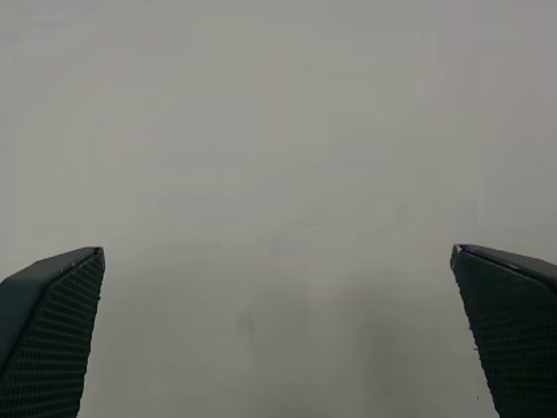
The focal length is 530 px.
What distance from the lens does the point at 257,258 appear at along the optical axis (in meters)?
0.182

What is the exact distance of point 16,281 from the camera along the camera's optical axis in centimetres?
7.3

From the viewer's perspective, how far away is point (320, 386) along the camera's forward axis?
0.138 m

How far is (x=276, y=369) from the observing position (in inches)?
5.91

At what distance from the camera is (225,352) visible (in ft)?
0.527

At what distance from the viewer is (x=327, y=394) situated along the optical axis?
135 mm

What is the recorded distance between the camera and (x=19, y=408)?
6.1 cm

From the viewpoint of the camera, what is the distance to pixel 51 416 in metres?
0.071

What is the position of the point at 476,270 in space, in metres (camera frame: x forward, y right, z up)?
(0.098, 0.035, -0.011)

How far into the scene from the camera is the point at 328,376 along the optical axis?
0.457 ft

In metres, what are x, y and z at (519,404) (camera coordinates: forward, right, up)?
(0.085, 0.037, -0.030)

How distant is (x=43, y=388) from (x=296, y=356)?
9.2 centimetres

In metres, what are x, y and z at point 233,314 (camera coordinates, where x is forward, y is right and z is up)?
(0.170, -0.015, -0.034)

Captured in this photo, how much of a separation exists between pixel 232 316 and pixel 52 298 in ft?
0.330
